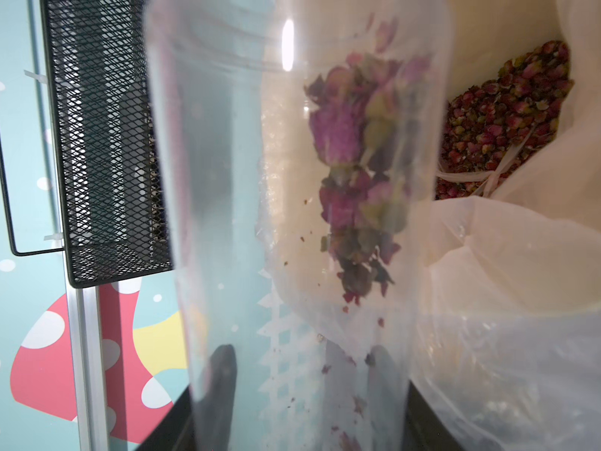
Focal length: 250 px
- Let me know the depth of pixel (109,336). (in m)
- 0.376 m.
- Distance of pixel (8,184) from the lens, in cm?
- 30.1 cm.
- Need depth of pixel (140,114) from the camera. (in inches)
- 8.6 in.
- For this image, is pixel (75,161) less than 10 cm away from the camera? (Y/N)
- N.
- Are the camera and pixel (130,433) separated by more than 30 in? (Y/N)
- N.
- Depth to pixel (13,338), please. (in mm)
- 320 mm.
